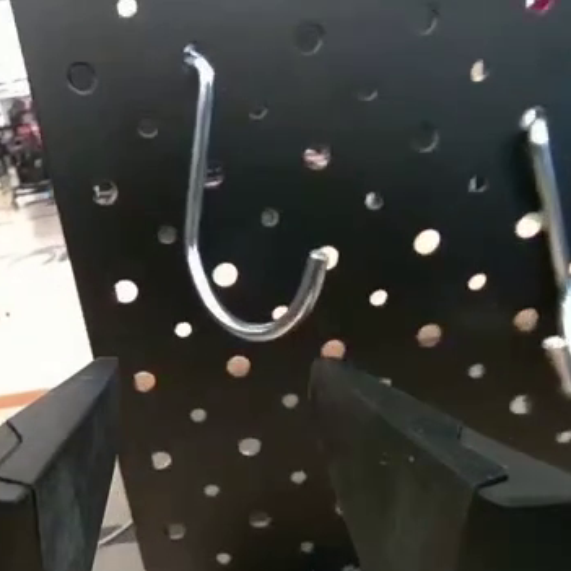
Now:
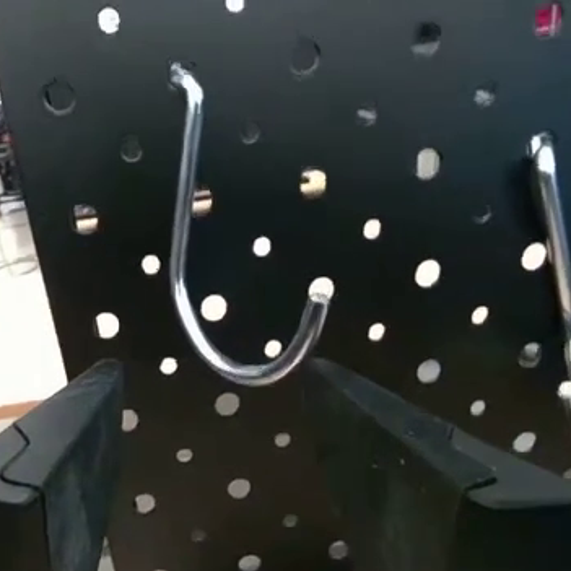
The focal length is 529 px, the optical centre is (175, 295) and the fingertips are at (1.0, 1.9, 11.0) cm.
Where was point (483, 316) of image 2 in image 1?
[481, 282]
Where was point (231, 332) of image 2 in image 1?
[241, 298]
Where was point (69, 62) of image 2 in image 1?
[91, 47]
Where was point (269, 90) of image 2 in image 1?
[276, 70]
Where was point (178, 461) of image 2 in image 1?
[191, 420]
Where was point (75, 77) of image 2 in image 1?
[96, 60]
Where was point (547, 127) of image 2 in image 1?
[540, 102]
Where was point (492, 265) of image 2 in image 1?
[488, 234]
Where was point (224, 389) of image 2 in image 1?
[235, 352]
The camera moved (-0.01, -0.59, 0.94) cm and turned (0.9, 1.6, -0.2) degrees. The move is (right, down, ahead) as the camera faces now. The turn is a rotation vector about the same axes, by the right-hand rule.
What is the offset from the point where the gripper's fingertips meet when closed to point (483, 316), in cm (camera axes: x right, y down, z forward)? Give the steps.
Match in image 1: (481, 282)
Lens distortion: small
With the camera's turn undone = (481, 282) rotated by (-0.9, -1.6, 0.2) degrees = (462, 291)
Shift in y = 291 − 316 = -25 px
Pixels from centre = 291 − 295 = -4 px
Depth = (focal length × move down − pixels from centre × move ahead) / shift = (529 × (-0.59) − (-4) × 0.94) / (-25) = (-312.11 − (-3.76)) / (-25) = -308.35 / (-25) = 12.3 cm
Right of the camera = (x − centre x) × depth / focal length = (483 − 175) × 12.3 / 529 = 7.2 cm
Down from the camera = (y − centre y) × depth / focal length = (316 − 295) × 12.3 / 529 = 0.5 cm
Offset = (right, down, depth) − fingertips = (7.2, 0.5, 12.3) − (1.0, 1.9, 11.0) = (6.2, -1.4, 1.3) cm
If I closed now, would that point be between the fingertips? no
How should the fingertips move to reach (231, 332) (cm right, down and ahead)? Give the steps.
Match in image 1: (241, 298)
Lens distortion: small
With the camera's turn undone = (241, 298) rotated by (-0.9, -1.6, 0.2) degrees = (226, 306)
Shift in y = 306 − 332 = -26 px
Pixels from centre = 306 − 295 = 11 px
Depth = (focal length × move down − pixels from centre × move ahead) / shift = (529 × (-0.59) − 11 × 0.94) / (-26) = (-312.11 − 10.34) / (-26) = -322.45 / (-26) = 12.4 cm
Right of the camera = (x − centre x) × depth / focal length = (231 − 175) × 12.4 / 529 = 1.3 cm
Down from the camera = (y − centre y) × depth / focal length = (332 − 295) × 12.4 / 529 = 0.9 cm
Offset = (right, down, depth) − fingertips = (1.3, 0.9, 12.4) − (1.0, 1.9, 11.0) = (0.3, -1.0, 1.4) cm
If I closed now, would that point be between the fingertips? no
